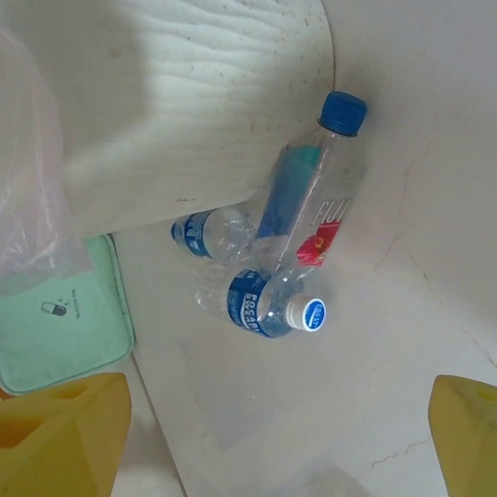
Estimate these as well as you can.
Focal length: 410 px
> Is the thin crack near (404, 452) past the 40cm mark from the gripper's fingertips when measured in a straight line?
a: Yes
b: No
b
> To place the thin crack at the white cap near (304, 310), which direction across the image would it travel, left or right?
a: right
b: left
b
> Judging by the image, which way, down or up, should the thin crack go to reach the blue cap near (344, 111)?
a: up
b: down
a
